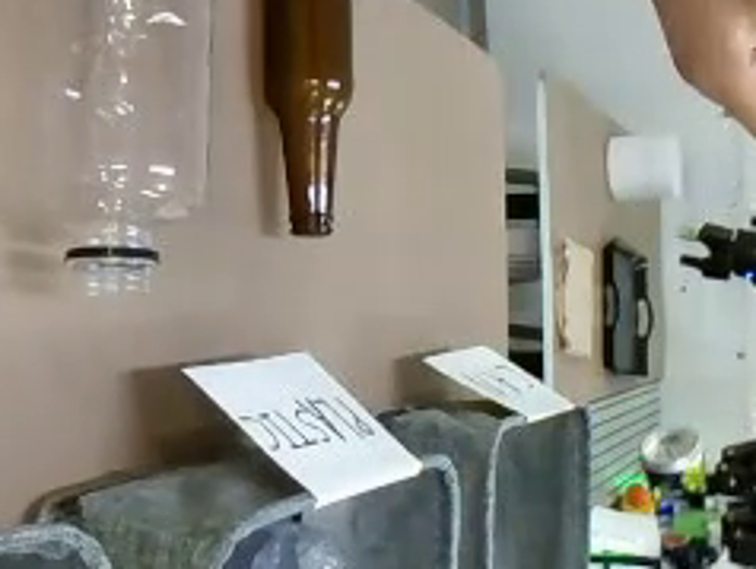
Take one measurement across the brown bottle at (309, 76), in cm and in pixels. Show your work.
Physical size ≈ 5.2 cm
Edge pixels: (265, 76), (351, 76)
Size in pixels = 351 − 265 = 86 px
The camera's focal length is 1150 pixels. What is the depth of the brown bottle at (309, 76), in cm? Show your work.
Depth = focal length × physical size / size in pixels = 1150 × 5.2 / 86 = 69.5 cm
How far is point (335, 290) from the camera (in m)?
0.773
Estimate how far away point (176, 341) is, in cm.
60.4
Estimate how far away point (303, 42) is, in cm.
65.5
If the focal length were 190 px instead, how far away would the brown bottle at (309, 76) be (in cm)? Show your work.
Depth = focal length × physical size / size in pixels = 190 × 5.2 / 86 = 11.5 cm
